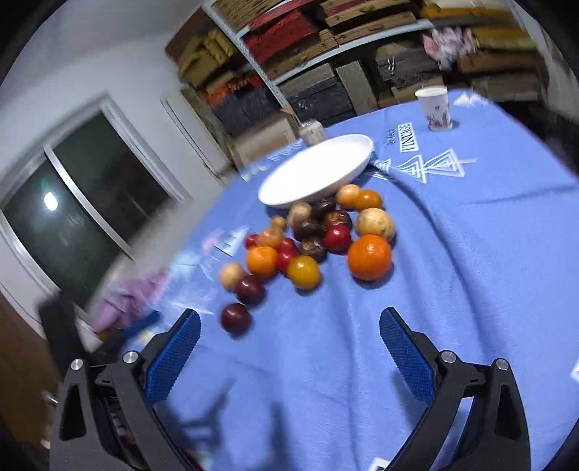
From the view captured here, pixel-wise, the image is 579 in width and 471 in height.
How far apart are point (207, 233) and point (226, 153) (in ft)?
4.57

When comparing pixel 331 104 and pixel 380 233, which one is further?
pixel 331 104

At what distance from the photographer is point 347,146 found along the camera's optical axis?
44.1 cm

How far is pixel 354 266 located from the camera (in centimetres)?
20.2

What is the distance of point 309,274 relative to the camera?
238 mm

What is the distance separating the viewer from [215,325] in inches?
11.70

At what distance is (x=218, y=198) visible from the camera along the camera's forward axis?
0.76 meters

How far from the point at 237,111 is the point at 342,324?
1.83 metres

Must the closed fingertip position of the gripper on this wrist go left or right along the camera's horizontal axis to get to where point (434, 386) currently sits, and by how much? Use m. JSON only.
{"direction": "right", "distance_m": 0.048}

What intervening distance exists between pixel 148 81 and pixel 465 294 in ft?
6.79

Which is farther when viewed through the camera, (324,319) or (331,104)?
(331,104)

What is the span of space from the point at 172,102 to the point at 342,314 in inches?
74.50

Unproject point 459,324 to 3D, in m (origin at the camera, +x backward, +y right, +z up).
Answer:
(-0.129, 0.132, -0.061)

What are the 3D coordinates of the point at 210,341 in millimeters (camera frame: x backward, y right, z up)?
(-278, -113, -131)

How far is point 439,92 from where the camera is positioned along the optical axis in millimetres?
265

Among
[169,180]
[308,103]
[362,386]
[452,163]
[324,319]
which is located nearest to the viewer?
[362,386]

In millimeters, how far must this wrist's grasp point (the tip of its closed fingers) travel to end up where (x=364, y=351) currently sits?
84

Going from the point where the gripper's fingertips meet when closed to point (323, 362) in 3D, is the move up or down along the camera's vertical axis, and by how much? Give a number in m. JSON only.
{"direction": "down", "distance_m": 0.066}

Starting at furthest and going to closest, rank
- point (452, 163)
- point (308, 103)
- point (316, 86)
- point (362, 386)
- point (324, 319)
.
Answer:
point (308, 103) → point (316, 86) → point (452, 163) → point (324, 319) → point (362, 386)

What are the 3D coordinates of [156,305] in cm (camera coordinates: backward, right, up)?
(-46.4, -33.3, -14.5)

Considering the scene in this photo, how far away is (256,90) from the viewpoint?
134.1cm

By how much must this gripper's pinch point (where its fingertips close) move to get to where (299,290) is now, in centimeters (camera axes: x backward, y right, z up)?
(-13.1, 0.9, -1.4)

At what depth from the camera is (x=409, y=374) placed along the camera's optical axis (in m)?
0.07

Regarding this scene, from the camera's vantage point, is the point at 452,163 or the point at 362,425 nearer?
the point at 362,425

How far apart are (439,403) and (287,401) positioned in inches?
6.35

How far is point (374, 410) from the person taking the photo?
0.12m

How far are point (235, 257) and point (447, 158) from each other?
40.5cm
